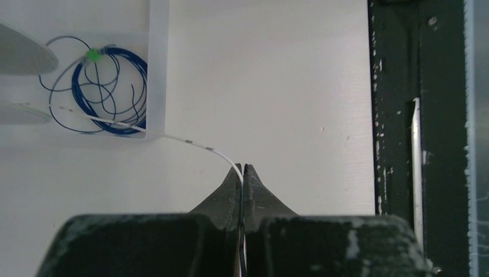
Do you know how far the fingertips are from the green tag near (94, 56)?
36.0 centimetres

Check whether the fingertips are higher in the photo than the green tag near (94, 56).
no

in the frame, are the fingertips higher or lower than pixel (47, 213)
higher

